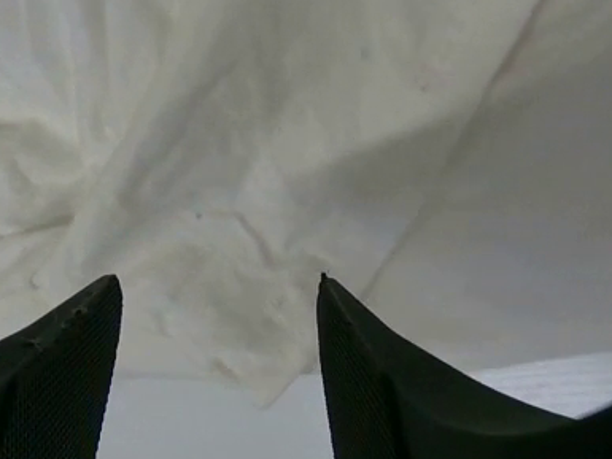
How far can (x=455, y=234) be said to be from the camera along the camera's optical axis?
19.3 centimetres

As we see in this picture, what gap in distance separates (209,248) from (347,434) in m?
0.125

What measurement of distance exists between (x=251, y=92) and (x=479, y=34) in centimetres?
6.9

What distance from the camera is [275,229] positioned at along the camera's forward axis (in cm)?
21.5

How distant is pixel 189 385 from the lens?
0.877 ft

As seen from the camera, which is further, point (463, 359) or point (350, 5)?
point (463, 359)

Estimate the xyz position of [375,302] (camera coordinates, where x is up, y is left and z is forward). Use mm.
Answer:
(-24, -22, 208)

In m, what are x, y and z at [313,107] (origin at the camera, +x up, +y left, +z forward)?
(0.038, -0.002, 0.195)

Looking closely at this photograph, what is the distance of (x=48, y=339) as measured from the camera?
100mm

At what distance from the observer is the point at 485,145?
182mm

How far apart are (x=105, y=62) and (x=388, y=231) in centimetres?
11.6

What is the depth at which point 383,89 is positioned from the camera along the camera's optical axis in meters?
0.186

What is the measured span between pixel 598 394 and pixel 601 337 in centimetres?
1.9

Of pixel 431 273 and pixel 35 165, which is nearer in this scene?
pixel 431 273

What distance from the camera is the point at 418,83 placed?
7.15 inches

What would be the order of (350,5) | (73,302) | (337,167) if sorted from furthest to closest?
(337,167), (350,5), (73,302)

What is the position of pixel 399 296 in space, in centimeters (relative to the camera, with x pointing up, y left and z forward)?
(-2.1, -3.0, 20.5)

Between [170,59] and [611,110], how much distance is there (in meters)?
0.124

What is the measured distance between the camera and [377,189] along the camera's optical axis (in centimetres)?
19.7

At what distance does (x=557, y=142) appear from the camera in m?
0.175

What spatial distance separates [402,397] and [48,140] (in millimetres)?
214

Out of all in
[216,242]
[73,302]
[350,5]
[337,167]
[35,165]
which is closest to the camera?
[73,302]
